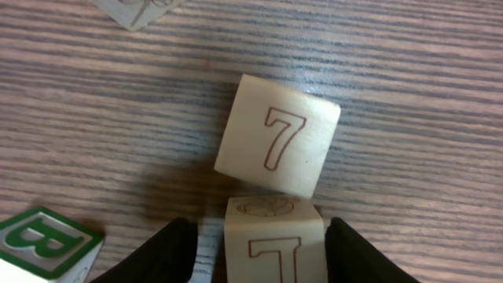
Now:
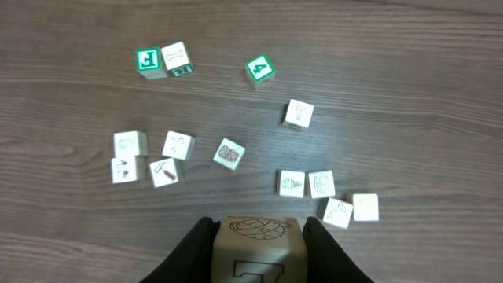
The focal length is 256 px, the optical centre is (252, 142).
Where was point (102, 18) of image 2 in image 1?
out of view
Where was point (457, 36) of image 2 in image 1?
out of view
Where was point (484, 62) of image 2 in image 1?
out of view
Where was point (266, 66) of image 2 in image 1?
out of view
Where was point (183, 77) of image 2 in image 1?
out of view
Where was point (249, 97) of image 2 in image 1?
[112, 60]
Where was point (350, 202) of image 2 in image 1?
out of view
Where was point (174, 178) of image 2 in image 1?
out of view
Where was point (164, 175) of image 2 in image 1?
out of view
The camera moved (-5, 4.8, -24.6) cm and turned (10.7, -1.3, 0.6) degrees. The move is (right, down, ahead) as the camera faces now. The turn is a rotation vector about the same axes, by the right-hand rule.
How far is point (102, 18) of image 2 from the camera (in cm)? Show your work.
In image 1: out of view, so can't triangulate
Estimated depth: about 36.4 cm
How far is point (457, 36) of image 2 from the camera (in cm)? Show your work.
In image 1: out of view, so can't triangulate
Estimated depth: about 36.0 cm
